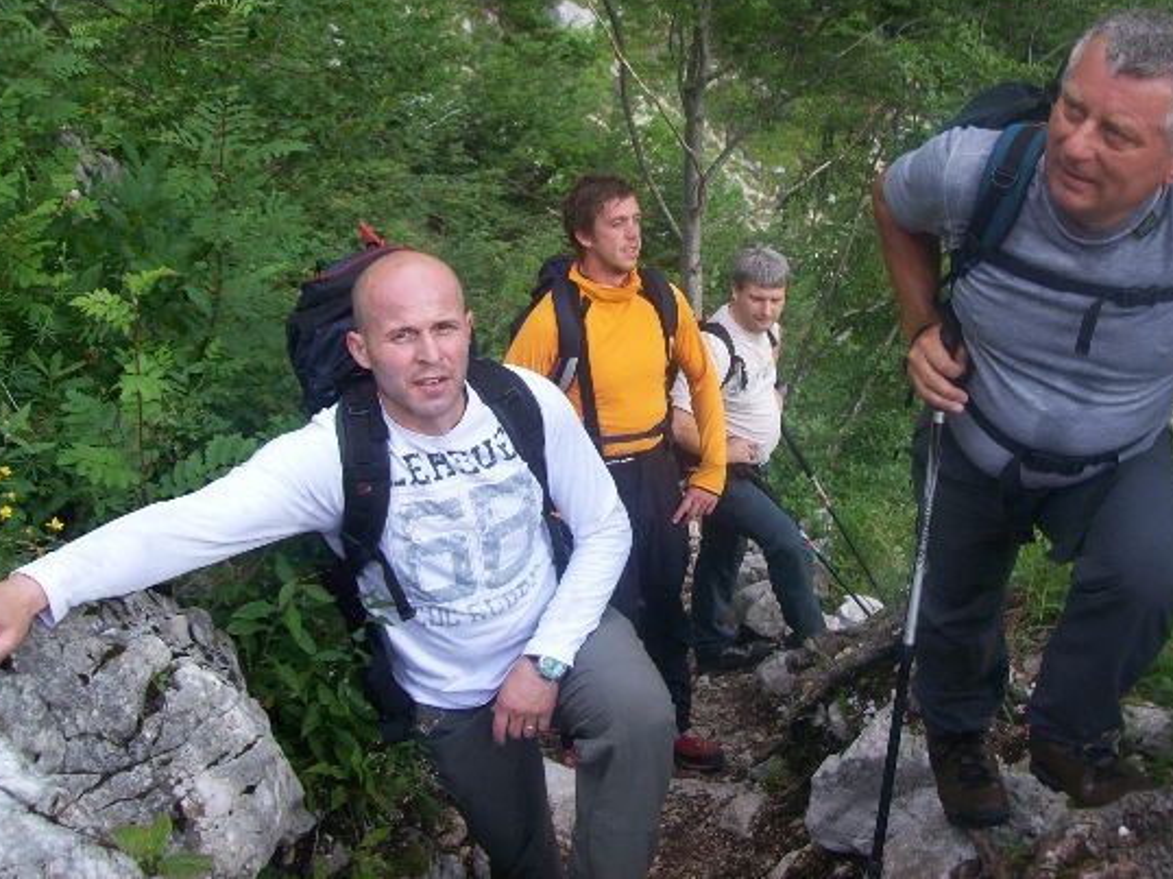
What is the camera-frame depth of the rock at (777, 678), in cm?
615.6
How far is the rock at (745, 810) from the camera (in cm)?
482.4
